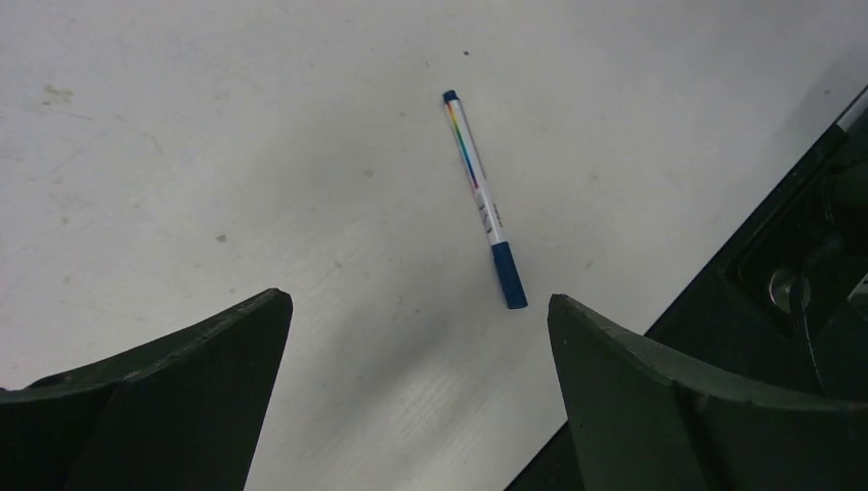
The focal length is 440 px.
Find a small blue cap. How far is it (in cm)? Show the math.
Location: (508, 273)
Endpoints: (497, 243), (518, 308)
Apparent size = √((518 - 497)² + (308 - 243)²) = 68 px
True size ≈ 4.1 cm
Depth = focal length × true size / apparent size = 440 × 4.1 / 68 = 26.5 cm
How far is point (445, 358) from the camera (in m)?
0.264
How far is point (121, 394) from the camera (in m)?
0.071
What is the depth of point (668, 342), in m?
0.280
